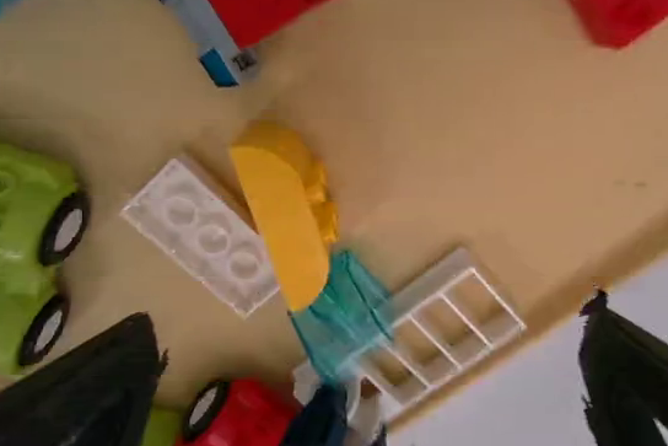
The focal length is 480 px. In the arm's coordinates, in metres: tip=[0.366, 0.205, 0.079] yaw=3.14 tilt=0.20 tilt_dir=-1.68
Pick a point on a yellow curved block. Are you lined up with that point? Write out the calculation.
Yellow curved block: at (281, 220)
Spot straight below the gripper: (364, 185)
Error right in the picture ≈ -0.028 m
Error up in the picture ≈ -0.002 m
Picture right, in the arm's axes = (cos(yaw), sin(yaw)) = (cos(3.14), sin(3.14)) = (-1.000, 0.002)
Picture up, in the arm's axes = (-sin(yaw), cos(yaw)) = (-0.002, -1.000)
Move = error right × picture right + error up × picture up = -0.028 × (-1.000, 0.002) + (-0.002) × (-0.002, -1.000) = (0.028, 0.002) m
New position = tip + move = (0.366, 0.205) + (0.028, 0.002) = (0.394, 0.207) m
Distance to move = √(0.028² + 0.002²) = 0.028 m
Lined up (within 0.02 m)? 0.028 ≥ 0.02, so no
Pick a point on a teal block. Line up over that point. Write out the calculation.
Teal block: at (345, 321)
Spot straight below the gripper: (364, 185)
Error right in the picture ≈ -0.008 m
Error up in the picture ≈ -0.050 m
Picture right, in the arm's axes = (cos(yaw), sin(yaw)) = (cos(3.14), sin(3.14)) = (-1.000, 0.002)
Picture up, in the arm's axes = (-sin(yaw), cos(yaw)) = (-0.002, -1.000)
Move = error right × picture right + error up × picture up = -0.008 × (-1.000, 0.002) + (-0.050) × (-0.002, -1.000) = (0.008, 0.050) m
New position = tip + move = (0.366, 0.205) + (0.008, 0.050) = (0.374, 0.255) m
Distance to move = √(0.008² + 0.050²) = 0.051 m
Lined up before moving (within 0.02 m)? 0.051 ≥ 0.02, so no
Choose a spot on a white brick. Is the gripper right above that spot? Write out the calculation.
White brick: at (205, 235)
Spot straight below the gripper: (364, 185)
Error right in the picture ≈ -0.061 m
Error up in the picture ≈ -0.015 m
Picture right, in the arm's axes = (cos(yaw), sin(yaw)) = (cos(3.14), sin(3.14)) = (-1.000, 0.002)
Picture up, in the arm's axes = (-sin(yaw), cos(yaw)) = (-0.002, -1.000)
Move = error right × picture right + error up × picture up = -0.061 × (-1.000, 0.002) + (-0.015) × (-0.002, -1.000) = (0.061, 0.015) m
New position = tip + move = (0.366, 0.205) + (0.061, 0.015) = (0.427, 0.220) m
Distance to move = √(0.061² + 0.015²) = 0.063 m
Lined up (within 0.02 m)? 0.063 ≥ 0.02, so no
